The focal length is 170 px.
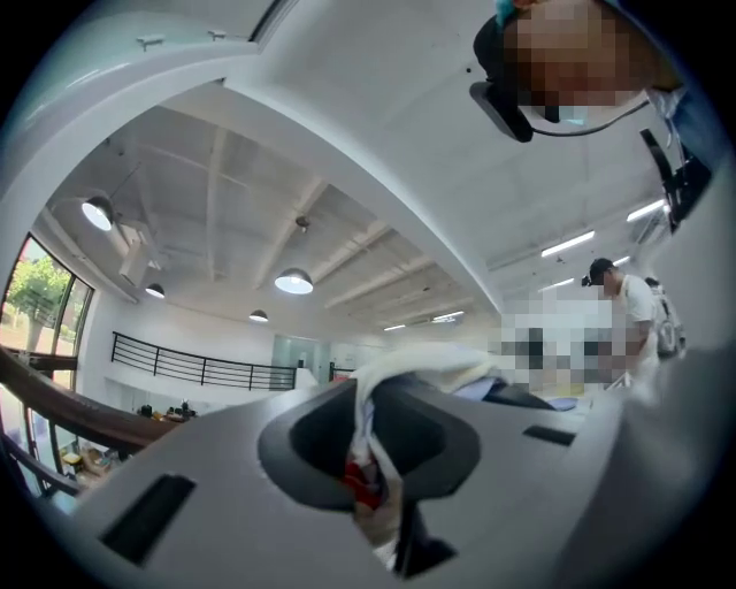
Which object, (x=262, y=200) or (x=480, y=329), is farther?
(x=480, y=329)

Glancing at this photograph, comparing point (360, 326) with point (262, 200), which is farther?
point (360, 326)

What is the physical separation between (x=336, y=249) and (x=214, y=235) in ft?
9.030

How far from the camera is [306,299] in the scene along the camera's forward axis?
6668mm

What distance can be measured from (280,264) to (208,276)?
254.1cm

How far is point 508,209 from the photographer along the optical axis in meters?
2.594

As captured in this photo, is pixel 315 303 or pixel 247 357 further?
pixel 315 303

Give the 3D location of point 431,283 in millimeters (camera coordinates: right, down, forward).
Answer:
(2028, -380, 5162)

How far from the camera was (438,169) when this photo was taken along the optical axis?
84.34 inches

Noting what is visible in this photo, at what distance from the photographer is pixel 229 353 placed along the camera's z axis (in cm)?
440.2

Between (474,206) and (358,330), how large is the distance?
6.788m

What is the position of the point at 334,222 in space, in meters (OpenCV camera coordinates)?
(-0.642, -1.466, 3.281)

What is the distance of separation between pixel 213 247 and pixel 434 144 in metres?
4.723

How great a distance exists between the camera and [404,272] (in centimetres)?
451.9

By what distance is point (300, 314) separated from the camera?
639.1cm

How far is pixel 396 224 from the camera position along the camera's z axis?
4.044 feet

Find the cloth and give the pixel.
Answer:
(375, 454)

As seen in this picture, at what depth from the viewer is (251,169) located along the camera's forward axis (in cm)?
192.8
